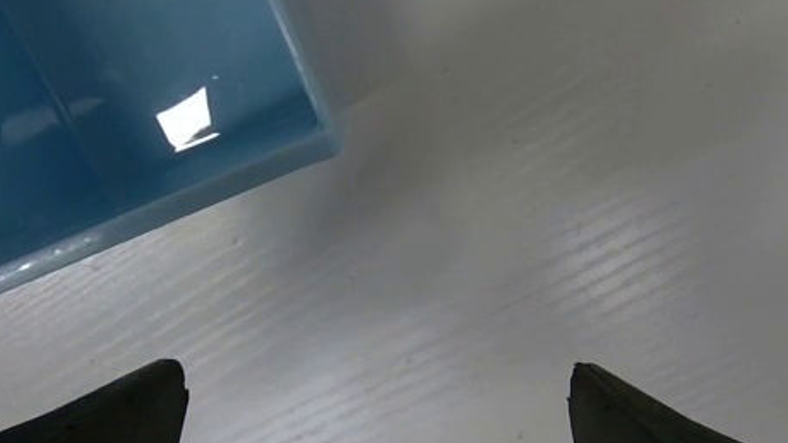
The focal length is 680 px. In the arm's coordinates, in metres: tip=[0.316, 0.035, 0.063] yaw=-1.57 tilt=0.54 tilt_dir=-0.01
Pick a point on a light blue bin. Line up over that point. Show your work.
Light blue bin: at (71, 62)
Spot straight below the gripper: (381, 299)
Error right in the image ≈ -0.078 m
Error up in the image ≈ 0.066 m
Image right, in the arm's axes = (cos(yaw), sin(yaw)) = (cos(-1.57), sin(-1.57)) = (0.001, -1.000)
Image up, in the arm's axes = (-sin(yaw), cos(yaw)) = (1.000, 0.001)
Move = error right * image right + error up * image up = -0.078 * (0.001, -1.000) + 0.066 * (1.000, 0.001) = (0.066, 0.078) m
Target = tip + move = (0.316, 0.035) + (0.066, 0.078) = (0.382, 0.113) m
Length of the move = sqrt(0.066^2 + 0.078^2) = 0.102 m
Lined up to begin with (within 0.02 m)? 0.102 >= 0.02, so no
